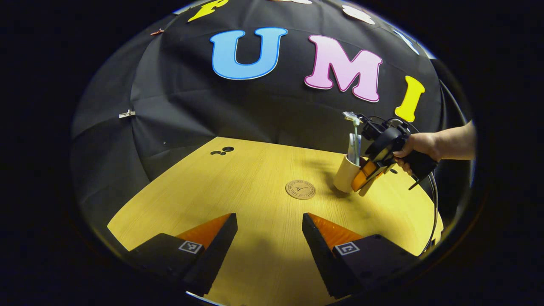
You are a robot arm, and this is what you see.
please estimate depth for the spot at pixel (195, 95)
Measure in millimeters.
Seen from the camera, the spot at pixel (195, 95) lies at a depth of 524 mm.

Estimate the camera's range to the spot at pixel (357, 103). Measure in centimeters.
From the lens, the spot at pixel (357, 103) is about 47.4 cm away.

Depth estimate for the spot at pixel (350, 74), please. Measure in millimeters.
In this image, the depth of the spot at pixel (350, 74) is roughly 398 mm.

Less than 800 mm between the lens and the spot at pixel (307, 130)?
Yes.

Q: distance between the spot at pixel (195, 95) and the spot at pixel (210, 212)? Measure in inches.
As the crow flies, the spot at pixel (195, 95) to the spot at pixel (210, 212) is 23.2 in.

